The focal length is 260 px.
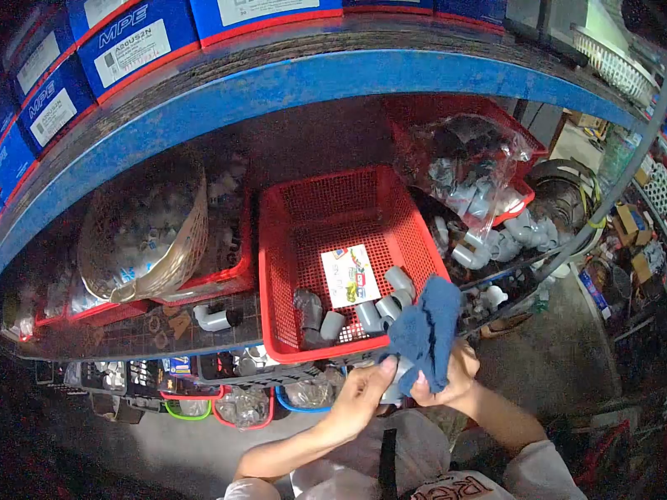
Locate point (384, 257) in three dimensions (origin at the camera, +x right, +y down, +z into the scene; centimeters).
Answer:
(10.1, 1.5, 50.0)

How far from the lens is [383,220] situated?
0.542 meters

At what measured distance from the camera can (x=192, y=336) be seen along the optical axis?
0.438m

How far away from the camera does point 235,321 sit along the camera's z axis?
44.6 cm

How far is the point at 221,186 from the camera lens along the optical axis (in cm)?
46.1

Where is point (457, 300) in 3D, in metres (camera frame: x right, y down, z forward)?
(0.108, 0.044, 0.202)

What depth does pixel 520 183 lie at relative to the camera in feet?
1.599

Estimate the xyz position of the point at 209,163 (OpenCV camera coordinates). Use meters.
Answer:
(-0.254, -0.176, 0.457)

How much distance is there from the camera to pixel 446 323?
0.194m

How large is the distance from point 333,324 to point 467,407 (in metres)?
0.246

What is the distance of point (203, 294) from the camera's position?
1.520ft

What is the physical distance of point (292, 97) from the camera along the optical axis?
0.402 feet

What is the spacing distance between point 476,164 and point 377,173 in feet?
0.809

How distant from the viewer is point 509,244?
0.455m
